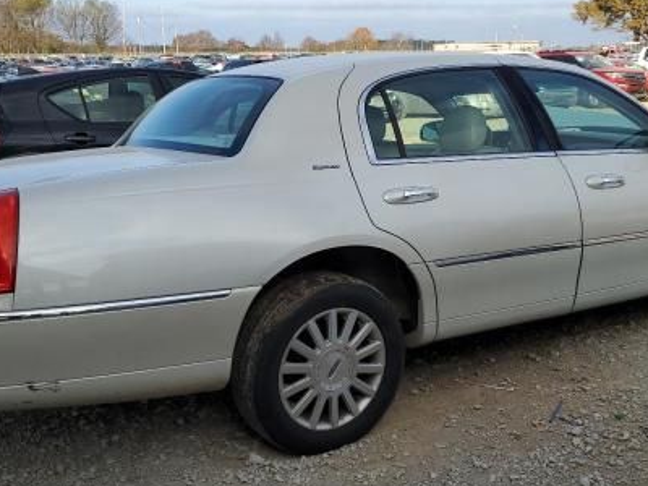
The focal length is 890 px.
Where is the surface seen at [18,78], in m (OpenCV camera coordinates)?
(-2.81, -1.51, 8.27)

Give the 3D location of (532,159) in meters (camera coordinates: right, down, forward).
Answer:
(0.97, -0.39, 4.10)

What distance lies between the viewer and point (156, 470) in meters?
3.53

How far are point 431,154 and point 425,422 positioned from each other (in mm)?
1173

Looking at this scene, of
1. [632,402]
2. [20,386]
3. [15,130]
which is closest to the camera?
[20,386]

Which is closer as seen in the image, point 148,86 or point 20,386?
point 20,386

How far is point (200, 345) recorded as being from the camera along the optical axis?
130 inches

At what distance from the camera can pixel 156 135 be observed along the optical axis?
4.22 m

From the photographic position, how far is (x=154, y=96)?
28.6 feet

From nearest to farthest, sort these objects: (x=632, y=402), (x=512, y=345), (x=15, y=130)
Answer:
(x=632, y=402) → (x=512, y=345) → (x=15, y=130)

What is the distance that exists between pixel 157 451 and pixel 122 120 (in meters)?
5.17

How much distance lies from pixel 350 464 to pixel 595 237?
163 cm

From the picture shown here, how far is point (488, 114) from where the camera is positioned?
413 centimetres

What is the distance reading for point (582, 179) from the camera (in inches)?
165

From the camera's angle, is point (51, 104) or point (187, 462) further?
point (51, 104)

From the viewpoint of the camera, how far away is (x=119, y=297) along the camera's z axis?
3114 mm

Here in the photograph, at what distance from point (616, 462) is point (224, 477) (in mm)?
1536

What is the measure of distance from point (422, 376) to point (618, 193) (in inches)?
51.8

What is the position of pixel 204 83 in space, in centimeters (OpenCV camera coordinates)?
(-60, -80, 450)

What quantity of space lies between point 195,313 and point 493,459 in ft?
4.33

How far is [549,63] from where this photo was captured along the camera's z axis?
14.7 feet

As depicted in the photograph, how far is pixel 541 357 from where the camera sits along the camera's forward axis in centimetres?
456

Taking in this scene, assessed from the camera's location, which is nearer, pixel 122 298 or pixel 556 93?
pixel 122 298
